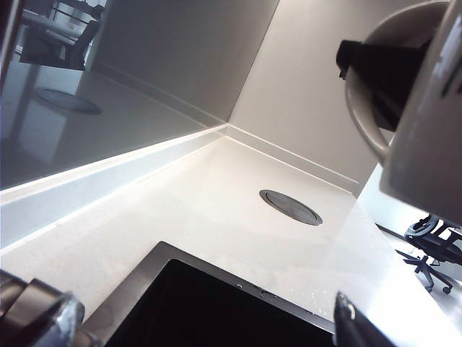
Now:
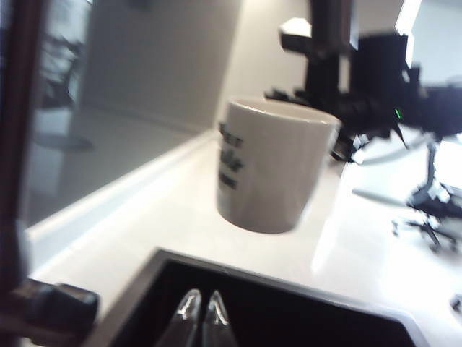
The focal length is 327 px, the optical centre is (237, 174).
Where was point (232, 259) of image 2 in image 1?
[246, 271]
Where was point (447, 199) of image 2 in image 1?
[447, 235]
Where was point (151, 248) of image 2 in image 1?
[155, 241]
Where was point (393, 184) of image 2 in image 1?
[394, 213]
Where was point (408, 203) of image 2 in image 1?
[408, 235]
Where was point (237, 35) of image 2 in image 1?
[273, 28]
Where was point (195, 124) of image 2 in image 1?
[213, 113]
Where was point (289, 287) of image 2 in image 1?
[313, 317]
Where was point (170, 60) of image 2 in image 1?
[205, 32]
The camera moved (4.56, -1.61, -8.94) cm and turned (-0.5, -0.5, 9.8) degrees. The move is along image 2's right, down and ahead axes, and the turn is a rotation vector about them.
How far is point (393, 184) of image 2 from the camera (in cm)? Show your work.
In image 1: (394, 213)
Lens distortion: small
With the camera's turn undone = (394, 213) rotated by (0.5, 0.5, -9.8) degrees = (402, 183)
Shift in x = 402 - 393 = 9 px, too small to triangulate
Depth by eye: about 352.5 cm
